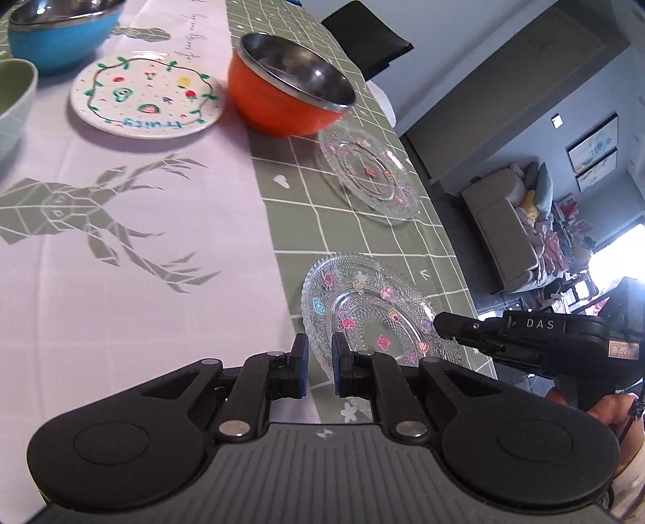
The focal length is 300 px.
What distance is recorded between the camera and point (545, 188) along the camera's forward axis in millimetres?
2189

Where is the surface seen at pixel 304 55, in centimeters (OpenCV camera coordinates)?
(-2.1, -23.5, 26.9)

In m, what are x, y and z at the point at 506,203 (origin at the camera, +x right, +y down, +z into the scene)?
(1.504, -0.544, 2.102)

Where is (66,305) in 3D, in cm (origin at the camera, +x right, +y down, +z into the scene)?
(-13.4, 1.9, 11.3)

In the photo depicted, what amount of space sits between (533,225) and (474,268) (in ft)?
3.174

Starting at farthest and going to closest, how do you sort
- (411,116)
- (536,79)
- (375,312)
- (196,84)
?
(536,79), (411,116), (196,84), (375,312)

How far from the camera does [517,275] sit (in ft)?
6.660

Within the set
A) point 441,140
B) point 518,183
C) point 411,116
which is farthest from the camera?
point 441,140

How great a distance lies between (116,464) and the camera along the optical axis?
0.124 feet

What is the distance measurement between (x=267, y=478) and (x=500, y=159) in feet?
8.865

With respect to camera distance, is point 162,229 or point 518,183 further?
point 518,183

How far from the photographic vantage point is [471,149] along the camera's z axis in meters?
2.111

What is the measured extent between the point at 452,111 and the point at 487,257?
133.6 centimetres

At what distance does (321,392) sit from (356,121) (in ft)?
1.235

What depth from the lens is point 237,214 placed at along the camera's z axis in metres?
0.206

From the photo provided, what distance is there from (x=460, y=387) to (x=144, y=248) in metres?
0.172

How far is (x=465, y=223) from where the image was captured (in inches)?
95.68

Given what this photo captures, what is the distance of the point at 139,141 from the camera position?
18.1 cm

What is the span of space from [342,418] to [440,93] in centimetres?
159.5

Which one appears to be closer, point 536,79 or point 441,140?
point 536,79

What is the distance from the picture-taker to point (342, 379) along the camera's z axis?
9.7 centimetres

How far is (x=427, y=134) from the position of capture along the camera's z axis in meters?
2.450

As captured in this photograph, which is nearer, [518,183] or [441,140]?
[518,183]
